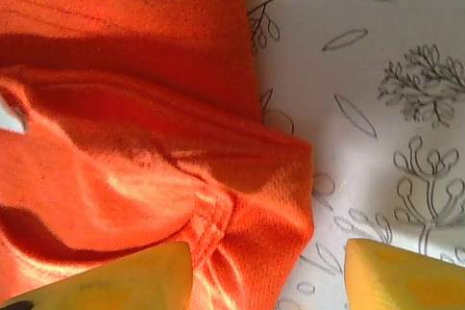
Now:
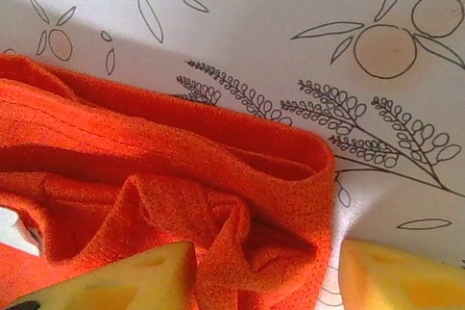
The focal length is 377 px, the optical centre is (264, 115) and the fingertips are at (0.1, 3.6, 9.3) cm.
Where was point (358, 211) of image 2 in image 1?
[288, 42]
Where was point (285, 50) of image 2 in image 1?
out of view
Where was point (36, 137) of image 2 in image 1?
[8, 24]
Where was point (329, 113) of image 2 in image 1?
out of view
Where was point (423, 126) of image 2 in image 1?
out of view
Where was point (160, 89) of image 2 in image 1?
out of view
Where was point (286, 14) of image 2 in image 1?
out of view
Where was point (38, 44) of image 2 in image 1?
out of view
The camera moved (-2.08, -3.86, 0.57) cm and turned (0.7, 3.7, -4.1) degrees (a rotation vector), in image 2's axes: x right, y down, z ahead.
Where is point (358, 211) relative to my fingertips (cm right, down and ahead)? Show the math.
Match in image 1: (288, 42)
Lens distortion: small
Without the rotation = (288, 42) rotated by (-0.7, -3.7, 4.1) degrees = (269, 48)
Shift in y = 48 - 211 = -163 px
Pixels from centre = 48 - 115 = -67 px
Depth = (focal length * move down - pixels from centre * move ahead) / shift = (377 * (-3.86) - (-67) * 0.57) / (-163) = (-1455.22 - (-38.19)) / (-163) = -1417.03 / (-163) = 8.7 cm
Right of the camera = (x - centre x) * depth / focal length = (358 - 264) * 8.7 / 377 = 2.2 cm
Down from the camera = (y - centre y) * depth / focal length = (211 - 115) * 8.7 / 377 = 2.2 cm
Offset = (right, down, depth) - fingertips = (2.2, 2.2, 8.7) - (0.1, 3.6, 9.3) = (2.1, -1.4, -0.6) cm
Between the fingers? maybe
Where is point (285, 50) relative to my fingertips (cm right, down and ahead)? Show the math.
Match in image 1: out of view, so can't triangulate
Depth by eye ≈ 8.0 cm
Right of the camera = (x - centre x) * depth / focal length = (285 - 264) * 8.0 / 377 = 0.4 cm
Down from the camera = (y - centre y) * depth / focal length = (50 - 115) * 8.0 / 377 = -1.4 cm
Offset = (right, down, depth) - fingertips = (0.4, -1.4, 8.0) - (0.1, 3.6, 9.3) = (0.3, -5.0, -1.3) cm
Between the fingers? no
